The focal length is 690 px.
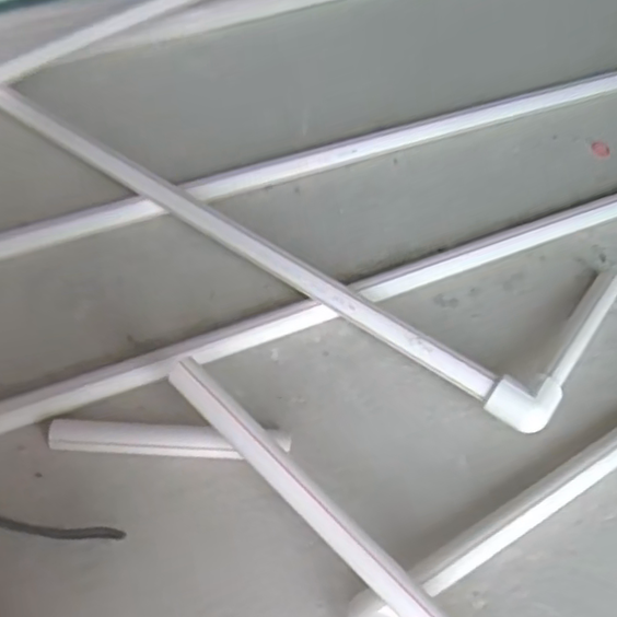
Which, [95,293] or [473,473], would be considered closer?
[473,473]

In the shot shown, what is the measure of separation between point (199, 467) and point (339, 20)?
684 mm

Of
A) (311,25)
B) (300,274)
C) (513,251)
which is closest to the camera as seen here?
(300,274)

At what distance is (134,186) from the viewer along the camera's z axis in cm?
72.1

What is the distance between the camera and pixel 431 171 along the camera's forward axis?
793 millimetres

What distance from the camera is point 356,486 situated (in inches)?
22.53

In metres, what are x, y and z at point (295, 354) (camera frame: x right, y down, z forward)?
(-0.012, 0.044, 0.641)

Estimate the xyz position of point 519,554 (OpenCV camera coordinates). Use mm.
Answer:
(167, 195, 538)

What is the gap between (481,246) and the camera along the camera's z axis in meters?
0.699

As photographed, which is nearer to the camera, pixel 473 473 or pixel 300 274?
pixel 473 473

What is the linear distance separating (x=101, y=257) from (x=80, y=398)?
0.576 feet

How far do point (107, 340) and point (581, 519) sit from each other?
0.445 metres

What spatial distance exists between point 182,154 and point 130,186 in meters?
0.119

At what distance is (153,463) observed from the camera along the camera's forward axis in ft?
1.867

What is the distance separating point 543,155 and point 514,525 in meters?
0.476

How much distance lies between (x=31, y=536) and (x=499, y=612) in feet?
1.199

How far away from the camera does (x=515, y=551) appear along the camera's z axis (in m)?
0.538

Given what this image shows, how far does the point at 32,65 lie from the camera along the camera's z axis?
0.785m

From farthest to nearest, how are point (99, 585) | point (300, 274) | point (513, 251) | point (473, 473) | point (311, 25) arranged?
point (311, 25) > point (513, 251) > point (300, 274) > point (473, 473) > point (99, 585)

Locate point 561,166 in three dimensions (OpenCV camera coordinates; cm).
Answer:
(30.2, -16.8, 82.8)

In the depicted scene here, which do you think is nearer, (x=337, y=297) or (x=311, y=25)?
(x=337, y=297)

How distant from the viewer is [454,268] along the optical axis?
68.8 cm

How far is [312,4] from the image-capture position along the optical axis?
0.967 m
